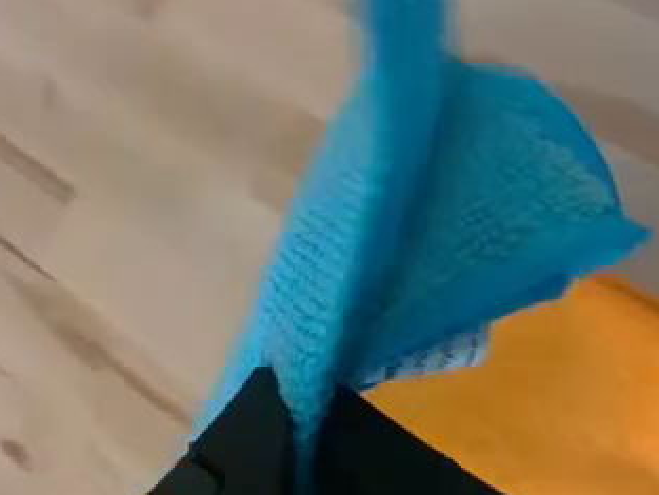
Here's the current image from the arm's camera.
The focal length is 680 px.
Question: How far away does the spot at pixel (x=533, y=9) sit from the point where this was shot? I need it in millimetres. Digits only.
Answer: 283

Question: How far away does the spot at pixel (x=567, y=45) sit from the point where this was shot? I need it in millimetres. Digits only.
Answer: 278

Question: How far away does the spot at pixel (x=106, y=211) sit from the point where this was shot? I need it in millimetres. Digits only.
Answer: 321

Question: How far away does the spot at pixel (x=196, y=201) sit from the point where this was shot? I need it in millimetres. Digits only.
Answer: 309

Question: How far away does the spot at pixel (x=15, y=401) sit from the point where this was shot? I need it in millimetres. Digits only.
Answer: 321

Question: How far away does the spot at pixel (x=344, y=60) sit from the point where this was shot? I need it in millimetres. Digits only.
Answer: 300

